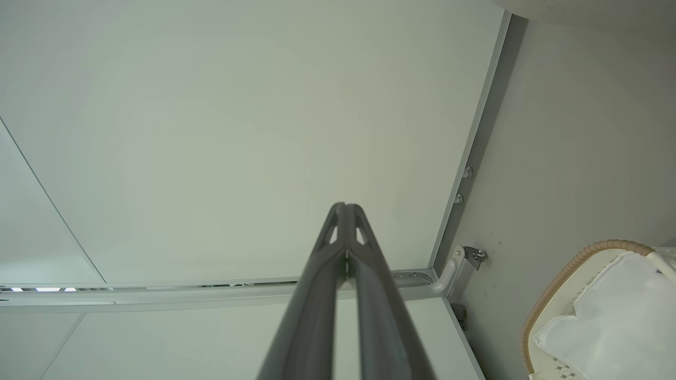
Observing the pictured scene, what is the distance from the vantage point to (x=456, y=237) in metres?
0.908

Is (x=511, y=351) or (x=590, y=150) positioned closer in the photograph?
(x=590, y=150)

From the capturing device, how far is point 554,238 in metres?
0.523

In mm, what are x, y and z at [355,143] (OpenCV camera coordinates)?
(46, -121, 682)

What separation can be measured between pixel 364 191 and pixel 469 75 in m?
0.393

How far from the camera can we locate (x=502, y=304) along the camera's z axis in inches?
26.63

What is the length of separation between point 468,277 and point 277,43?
2.836ft

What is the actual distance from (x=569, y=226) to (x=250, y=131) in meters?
0.719

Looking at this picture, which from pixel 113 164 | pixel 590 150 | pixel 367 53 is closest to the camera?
pixel 590 150

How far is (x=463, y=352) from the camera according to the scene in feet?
2.276

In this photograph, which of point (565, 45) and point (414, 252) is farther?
point (414, 252)

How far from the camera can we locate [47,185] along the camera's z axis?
0.628 metres

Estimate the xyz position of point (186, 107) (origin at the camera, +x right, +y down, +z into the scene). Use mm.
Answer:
(-350, -190, 591)

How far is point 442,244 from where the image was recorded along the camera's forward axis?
97.6cm

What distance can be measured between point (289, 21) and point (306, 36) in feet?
0.137

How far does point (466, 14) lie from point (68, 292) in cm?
132.8

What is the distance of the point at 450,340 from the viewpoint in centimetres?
72.1

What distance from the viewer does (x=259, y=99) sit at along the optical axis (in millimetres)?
606

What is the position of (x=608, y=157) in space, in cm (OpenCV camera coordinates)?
(45.5, -5.4, 41.5)

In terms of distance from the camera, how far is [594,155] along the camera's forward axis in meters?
0.438

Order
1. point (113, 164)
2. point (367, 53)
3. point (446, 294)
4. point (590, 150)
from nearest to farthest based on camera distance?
point (590, 150), point (367, 53), point (113, 164), point (446, 294)

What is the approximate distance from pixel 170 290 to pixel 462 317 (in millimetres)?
952

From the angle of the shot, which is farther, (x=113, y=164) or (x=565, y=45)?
(x=113, y=164)
